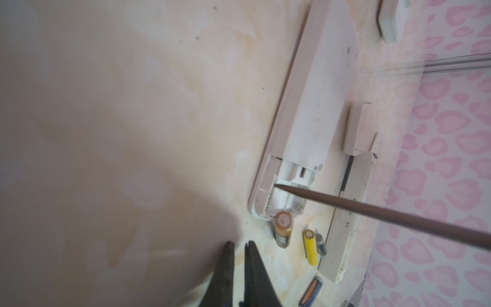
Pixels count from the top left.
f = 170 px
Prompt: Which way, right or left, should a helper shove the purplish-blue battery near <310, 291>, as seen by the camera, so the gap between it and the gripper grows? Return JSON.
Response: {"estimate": "right"}

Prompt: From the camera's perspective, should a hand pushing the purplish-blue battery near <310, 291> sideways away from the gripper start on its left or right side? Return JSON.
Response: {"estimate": "left"}

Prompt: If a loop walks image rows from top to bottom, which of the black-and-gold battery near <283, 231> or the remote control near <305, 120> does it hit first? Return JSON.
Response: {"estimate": "the remote control"}

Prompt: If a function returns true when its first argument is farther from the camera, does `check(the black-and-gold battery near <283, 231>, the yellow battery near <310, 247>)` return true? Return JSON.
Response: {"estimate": "no"}

